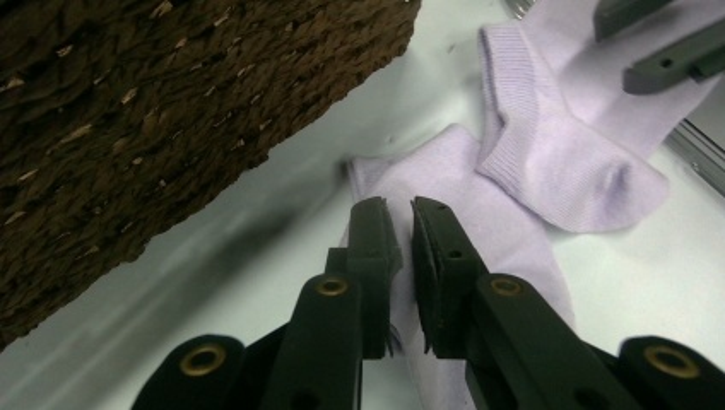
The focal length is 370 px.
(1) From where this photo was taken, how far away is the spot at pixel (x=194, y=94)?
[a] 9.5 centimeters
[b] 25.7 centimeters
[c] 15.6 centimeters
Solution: [a] 9.5 centimeters
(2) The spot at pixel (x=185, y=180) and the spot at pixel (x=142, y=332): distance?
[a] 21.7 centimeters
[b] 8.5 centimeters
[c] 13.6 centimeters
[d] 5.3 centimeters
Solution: [d] 5.3 centimeters
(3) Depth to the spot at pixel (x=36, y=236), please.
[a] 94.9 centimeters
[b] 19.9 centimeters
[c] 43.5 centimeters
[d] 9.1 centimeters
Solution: [d] 9.1 centimeters
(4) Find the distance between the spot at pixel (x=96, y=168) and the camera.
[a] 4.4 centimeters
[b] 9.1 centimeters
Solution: [b] 9.1 centimeters
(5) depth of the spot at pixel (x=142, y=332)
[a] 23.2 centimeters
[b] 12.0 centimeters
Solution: [b] 12.0 centimeters
